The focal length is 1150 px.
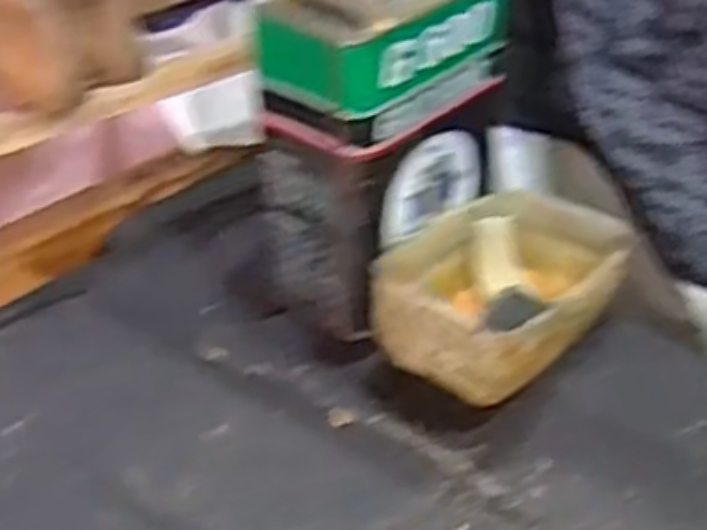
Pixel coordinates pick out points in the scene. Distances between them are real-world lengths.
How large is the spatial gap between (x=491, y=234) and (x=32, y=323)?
13.70 inches

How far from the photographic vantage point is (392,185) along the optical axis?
792mm

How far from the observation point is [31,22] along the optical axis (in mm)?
730

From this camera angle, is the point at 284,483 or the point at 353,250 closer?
the point at 284,483

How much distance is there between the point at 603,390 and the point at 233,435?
262mm

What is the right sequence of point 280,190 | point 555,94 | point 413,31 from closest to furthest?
point 413,31 < point 280,190 < point 555,94

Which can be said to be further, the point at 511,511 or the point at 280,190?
the point at 280,190

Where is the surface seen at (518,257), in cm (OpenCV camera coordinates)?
(12.7, -0.6, 89.0)

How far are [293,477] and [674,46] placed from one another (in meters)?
0.479

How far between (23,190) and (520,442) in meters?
0.710

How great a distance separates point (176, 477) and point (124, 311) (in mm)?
204

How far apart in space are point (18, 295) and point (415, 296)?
0.332 meters

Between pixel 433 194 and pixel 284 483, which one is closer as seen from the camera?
pixel 284 483

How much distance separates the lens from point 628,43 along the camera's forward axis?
3.148 ft

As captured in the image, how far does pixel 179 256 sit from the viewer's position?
3.170 feet

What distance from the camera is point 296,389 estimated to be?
0.826 metres

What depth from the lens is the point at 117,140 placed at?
4.315ft

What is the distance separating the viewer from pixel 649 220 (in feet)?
3.237

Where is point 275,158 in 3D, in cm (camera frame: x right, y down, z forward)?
(-5.5, -7.5, 81.4)

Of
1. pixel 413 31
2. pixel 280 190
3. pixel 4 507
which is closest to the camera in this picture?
pixel 4 507

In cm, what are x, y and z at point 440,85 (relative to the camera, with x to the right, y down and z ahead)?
(5.9, -12.2, 78.4)

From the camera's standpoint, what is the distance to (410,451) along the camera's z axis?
78.3cm

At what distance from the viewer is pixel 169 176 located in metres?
1.054
